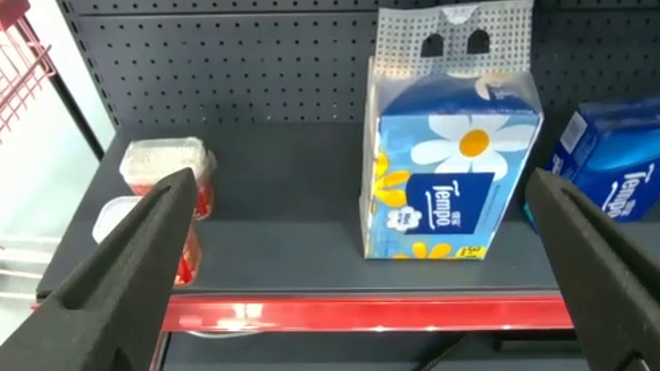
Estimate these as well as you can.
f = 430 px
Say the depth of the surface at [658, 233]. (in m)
Its depth is about 0.528 m.
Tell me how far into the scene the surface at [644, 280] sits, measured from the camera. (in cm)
Around 9.0 cm.
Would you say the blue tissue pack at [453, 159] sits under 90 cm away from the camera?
Yes.
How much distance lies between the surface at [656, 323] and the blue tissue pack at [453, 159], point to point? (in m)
approx 0.312 m
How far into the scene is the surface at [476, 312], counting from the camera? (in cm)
Around 47.0 cm.
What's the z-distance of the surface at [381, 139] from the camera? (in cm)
36.4 cm.
